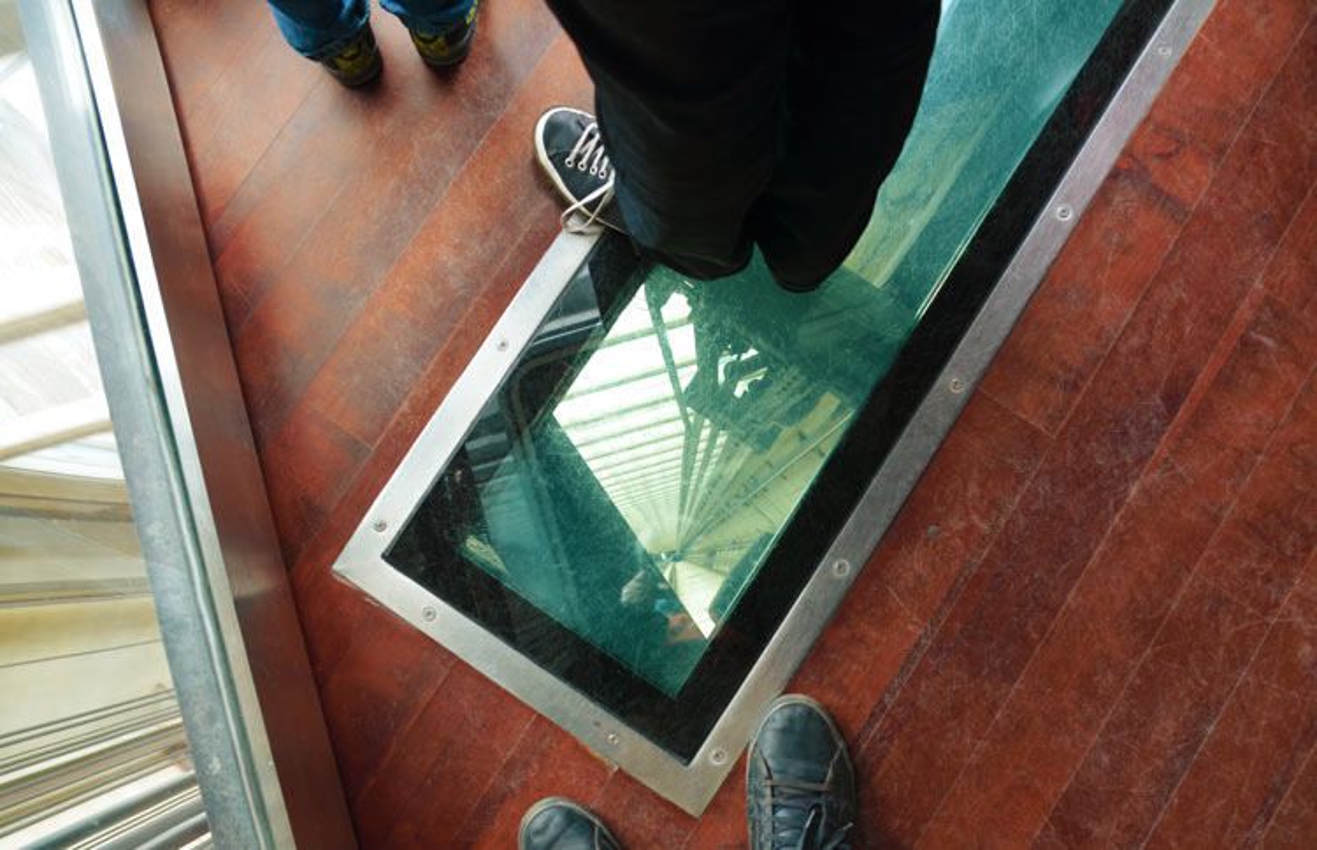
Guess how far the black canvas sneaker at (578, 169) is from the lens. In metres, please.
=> 1.059 metres.
